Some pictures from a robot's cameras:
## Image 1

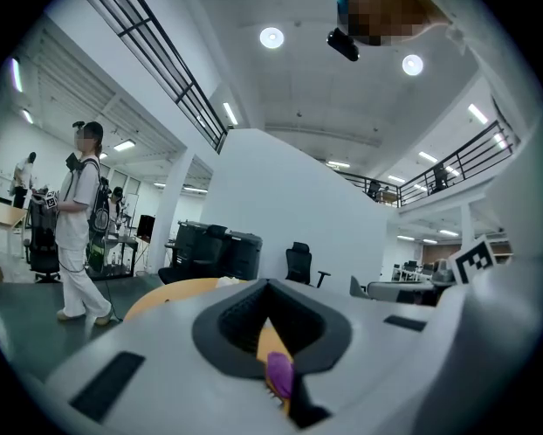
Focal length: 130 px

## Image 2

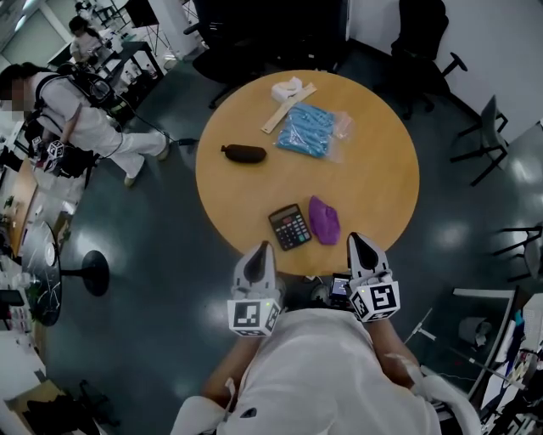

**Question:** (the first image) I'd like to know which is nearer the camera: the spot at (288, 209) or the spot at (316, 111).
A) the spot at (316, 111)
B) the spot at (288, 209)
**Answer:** B

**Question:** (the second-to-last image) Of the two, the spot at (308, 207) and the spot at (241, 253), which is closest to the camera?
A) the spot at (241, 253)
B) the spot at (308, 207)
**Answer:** A

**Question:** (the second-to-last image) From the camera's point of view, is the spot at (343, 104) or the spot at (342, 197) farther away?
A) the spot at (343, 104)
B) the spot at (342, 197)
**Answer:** A

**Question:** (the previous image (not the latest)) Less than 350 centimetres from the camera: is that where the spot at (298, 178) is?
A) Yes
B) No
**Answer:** A

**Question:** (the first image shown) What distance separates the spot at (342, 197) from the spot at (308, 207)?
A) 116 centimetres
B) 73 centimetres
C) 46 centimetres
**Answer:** B

